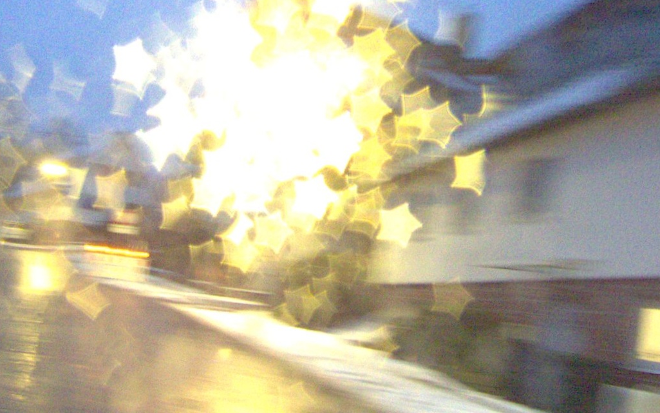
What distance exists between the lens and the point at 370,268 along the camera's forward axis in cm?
1573

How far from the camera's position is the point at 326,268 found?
16394 mm

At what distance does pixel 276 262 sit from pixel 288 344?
5.46 meters

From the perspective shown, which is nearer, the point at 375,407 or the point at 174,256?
the point at 375,407

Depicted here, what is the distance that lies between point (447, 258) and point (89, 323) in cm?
1638

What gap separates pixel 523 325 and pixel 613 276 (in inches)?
78.6

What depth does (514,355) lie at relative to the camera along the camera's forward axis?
38.1ft

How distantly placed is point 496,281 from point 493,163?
2327mm

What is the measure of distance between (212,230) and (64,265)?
23.1 ft

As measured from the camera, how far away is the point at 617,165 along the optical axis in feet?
34.0

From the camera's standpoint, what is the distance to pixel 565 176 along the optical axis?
447 inches

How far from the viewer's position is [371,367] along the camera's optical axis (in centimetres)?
1039

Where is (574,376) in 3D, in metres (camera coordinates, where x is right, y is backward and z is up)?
(3.46, -9.58, -2.38)

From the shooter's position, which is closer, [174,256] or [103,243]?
[103,243]

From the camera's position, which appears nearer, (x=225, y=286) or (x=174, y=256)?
(x=225, y=286)

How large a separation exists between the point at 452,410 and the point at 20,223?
5676cm

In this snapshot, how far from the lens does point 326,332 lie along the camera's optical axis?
14.8 meters

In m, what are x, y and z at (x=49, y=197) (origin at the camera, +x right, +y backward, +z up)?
(-25.53, -55.50, 0.98)

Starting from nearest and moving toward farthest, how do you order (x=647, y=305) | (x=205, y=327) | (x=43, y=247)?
(x=647, y=305) → (x=205, y=327) → (x=43, y=247)

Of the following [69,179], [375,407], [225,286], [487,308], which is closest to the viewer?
[375,407]

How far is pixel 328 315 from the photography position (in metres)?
15.3

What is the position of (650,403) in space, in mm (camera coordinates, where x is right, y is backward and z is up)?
(3957, -8420, -2394)

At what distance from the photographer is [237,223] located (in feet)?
89.2
